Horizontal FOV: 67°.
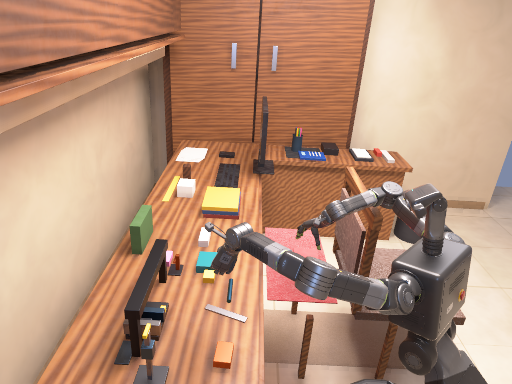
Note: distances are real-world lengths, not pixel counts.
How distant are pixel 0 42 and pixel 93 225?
1848mm

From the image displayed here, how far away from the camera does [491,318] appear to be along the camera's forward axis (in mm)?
2695

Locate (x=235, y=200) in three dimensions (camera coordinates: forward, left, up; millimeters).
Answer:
(2305, 123, -51)

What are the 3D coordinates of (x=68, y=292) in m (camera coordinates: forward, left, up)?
(2.266, 1.105, -0.592)

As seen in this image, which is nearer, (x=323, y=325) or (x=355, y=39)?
(x=323, y=325)

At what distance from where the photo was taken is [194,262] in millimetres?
1845

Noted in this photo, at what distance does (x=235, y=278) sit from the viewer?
175.4 centimetres

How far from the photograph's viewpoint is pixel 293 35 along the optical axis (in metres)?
3.152

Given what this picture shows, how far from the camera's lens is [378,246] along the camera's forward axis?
11.355 feet

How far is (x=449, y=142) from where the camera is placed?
13.025 feet

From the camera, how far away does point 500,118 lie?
12.664 feet

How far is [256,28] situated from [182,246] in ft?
6.647

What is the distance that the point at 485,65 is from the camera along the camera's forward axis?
3.645 meters

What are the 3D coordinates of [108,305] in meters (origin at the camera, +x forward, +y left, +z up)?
(1.550, 0.595, -0.458)

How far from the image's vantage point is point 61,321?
7.213ft

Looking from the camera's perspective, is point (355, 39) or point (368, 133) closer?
point (355, 39)

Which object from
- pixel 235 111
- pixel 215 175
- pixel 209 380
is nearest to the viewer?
pixel 209 380

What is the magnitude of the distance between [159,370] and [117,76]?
1.490 meters

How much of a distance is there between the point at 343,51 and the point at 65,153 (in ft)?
7.517

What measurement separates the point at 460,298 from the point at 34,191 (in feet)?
6.173

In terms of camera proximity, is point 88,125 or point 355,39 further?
point 355,39

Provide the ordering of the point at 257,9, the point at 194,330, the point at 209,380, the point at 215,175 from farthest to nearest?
the point at 257,9, the point at 215,175, the point at 194,330, the point at 209,380

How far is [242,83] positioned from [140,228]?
1.914 metres
